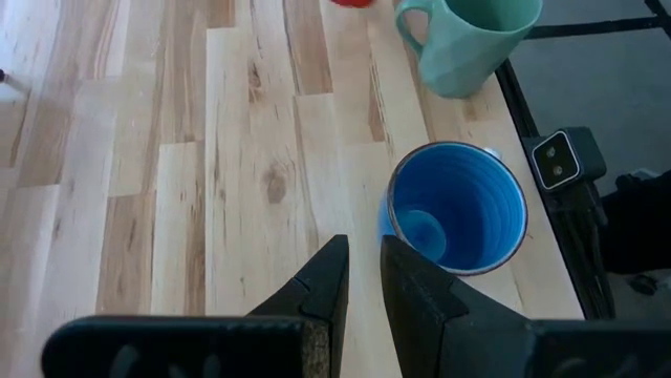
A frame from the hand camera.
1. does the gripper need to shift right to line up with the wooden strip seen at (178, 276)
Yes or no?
no
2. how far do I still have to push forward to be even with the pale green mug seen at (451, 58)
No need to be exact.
Looks like 24 centimetres.
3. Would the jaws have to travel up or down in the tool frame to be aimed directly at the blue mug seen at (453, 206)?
For pointing at the blue mug seen at (453, 206), the required vertical shift in the gripper frame is down.
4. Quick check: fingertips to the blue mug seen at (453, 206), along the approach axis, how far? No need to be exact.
Still 16 centimetres.
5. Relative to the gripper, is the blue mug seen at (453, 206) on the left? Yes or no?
no
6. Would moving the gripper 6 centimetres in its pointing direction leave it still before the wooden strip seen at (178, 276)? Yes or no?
yes
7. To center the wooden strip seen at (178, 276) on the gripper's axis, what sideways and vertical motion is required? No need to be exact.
The gripper should go 14 centimetres left and 11 centimetres down.
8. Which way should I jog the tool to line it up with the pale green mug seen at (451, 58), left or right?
Right, no doubt.
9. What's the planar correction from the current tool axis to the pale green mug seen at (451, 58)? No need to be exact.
You'd move 9 centimetres right and 6 centimetres up.
